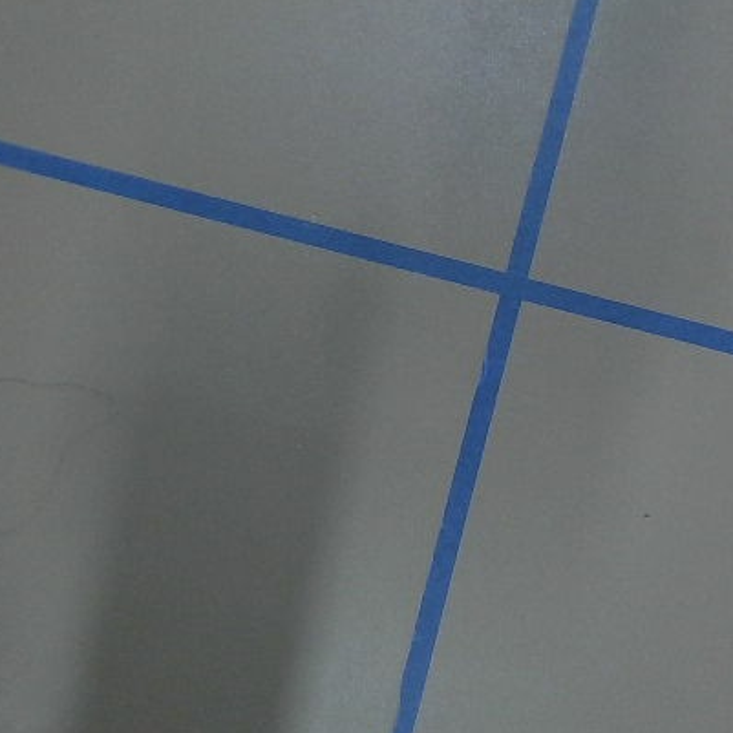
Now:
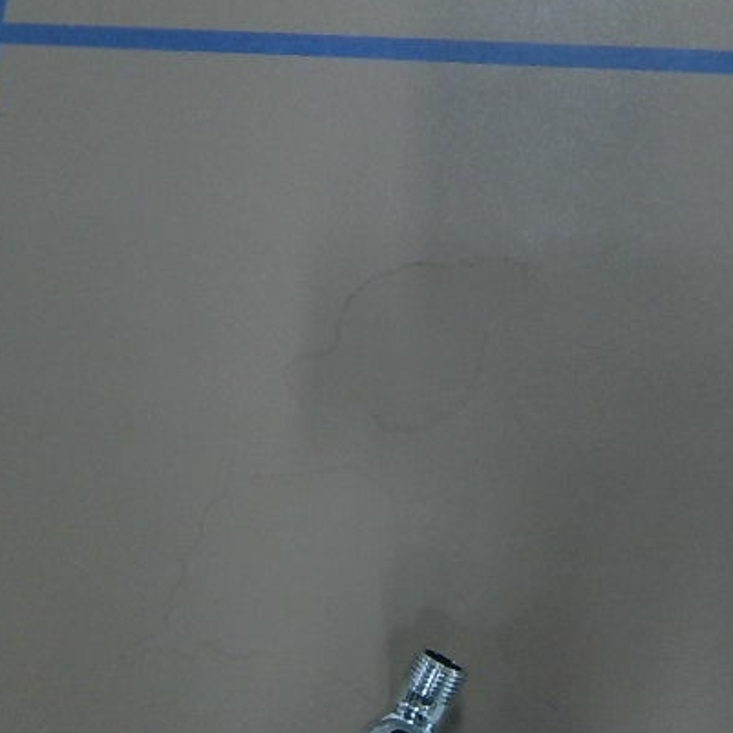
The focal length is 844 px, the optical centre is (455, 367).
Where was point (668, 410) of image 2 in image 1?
[215, 557]
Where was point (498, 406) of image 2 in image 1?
[59, 528]
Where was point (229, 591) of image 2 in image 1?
out of view
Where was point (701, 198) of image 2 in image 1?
[286, 365]
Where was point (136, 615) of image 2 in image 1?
out of view
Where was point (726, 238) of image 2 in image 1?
[301, 407]
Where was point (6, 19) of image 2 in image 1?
out of view
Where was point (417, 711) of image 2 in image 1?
out of view
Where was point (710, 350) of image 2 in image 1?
[264, 508]
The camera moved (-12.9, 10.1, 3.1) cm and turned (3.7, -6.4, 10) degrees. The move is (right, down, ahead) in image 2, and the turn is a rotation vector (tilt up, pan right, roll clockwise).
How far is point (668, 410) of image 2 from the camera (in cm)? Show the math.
Match in image 1: (215, 557)
Lens distortion: small
Without the rotation = (215, 557) rotated by (-3.7, 6.4, -10) degrees = (351, 641)
Shift in x = 351 - 668 = -317 px
Pixels from centre = 351 - 455 = -104 px
Depth = (focal length * move right - pixels from centre * move ahead) / shift = (844 * (-12.9) - (-104) * 3.1) / (-317) = (-10887.6 - (-322.4)) / (-317) = -10565.2 / (-317) = 33.3 cm
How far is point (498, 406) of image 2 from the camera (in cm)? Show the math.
Match in image 1: (59, 528)
Lens distortion: small
Without the rotation = (59, 528) rotated by (-3.7, 6.4, -10) degrees = (200, 634)
Shift in x = 200 - 498 = -298 px
Pixels from centre = 200 - 455 = -255 px
Depth = (focal length * move right - pixels from centre * move ahead) / shift = (844 * (-12.9) - (-255) * 3.1) / (-298) = (-10887.6 - (-790.5)) / (-298) = -10097.1 / (-298) = 33.9 cm
